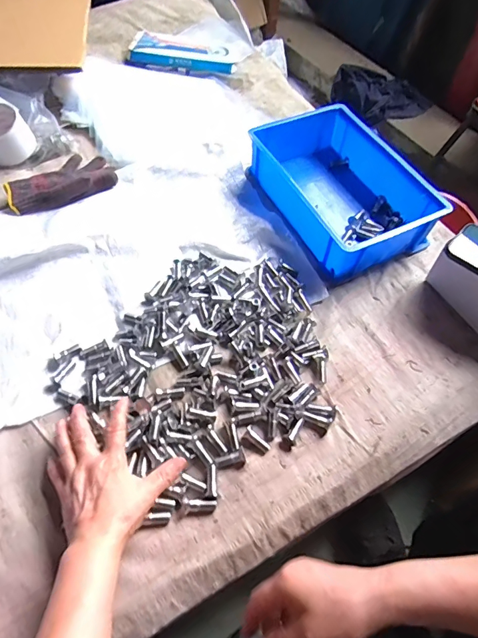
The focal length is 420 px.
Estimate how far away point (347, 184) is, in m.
0.655
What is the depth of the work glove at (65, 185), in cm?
70.5
